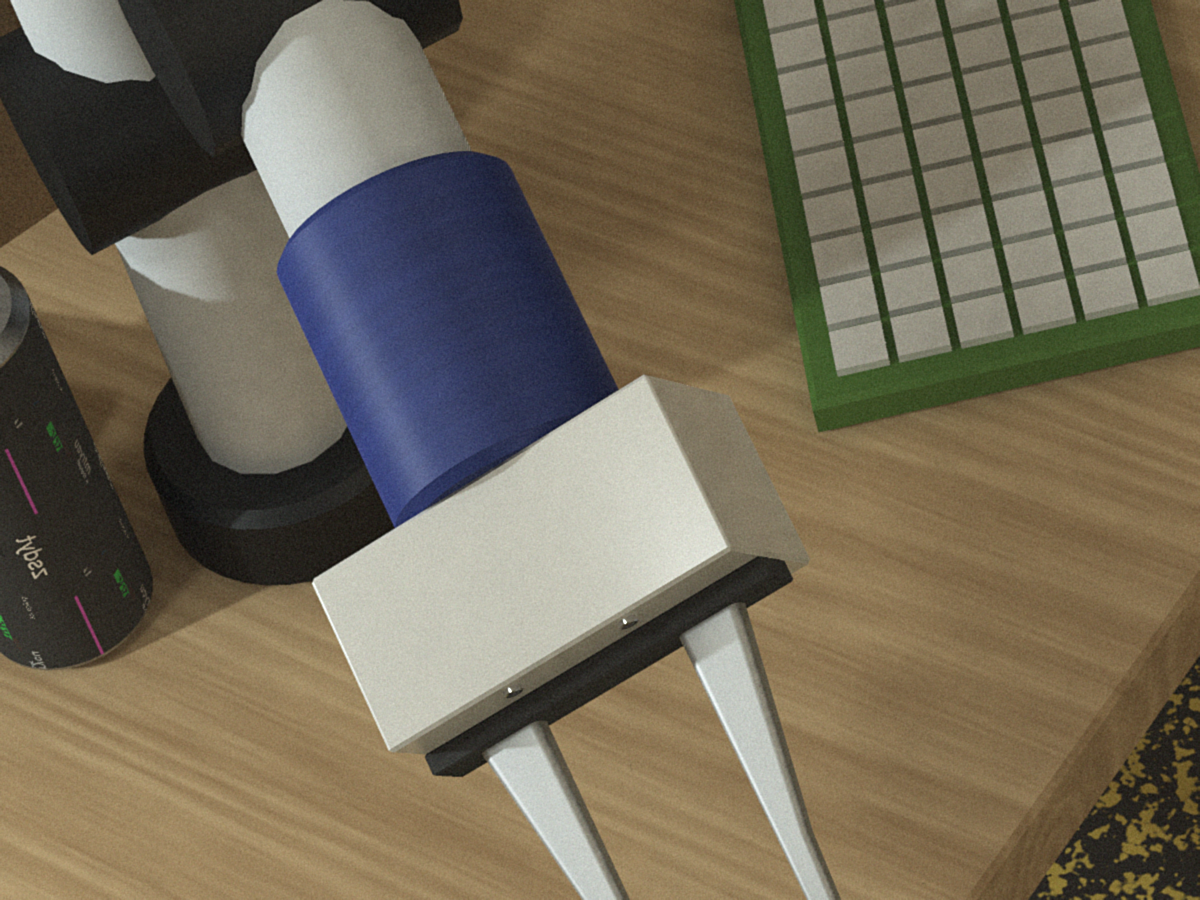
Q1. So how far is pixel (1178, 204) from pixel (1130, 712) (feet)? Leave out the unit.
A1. 0.6

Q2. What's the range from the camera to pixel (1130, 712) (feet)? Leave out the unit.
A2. 4.3

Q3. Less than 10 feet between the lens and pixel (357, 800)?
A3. Yes

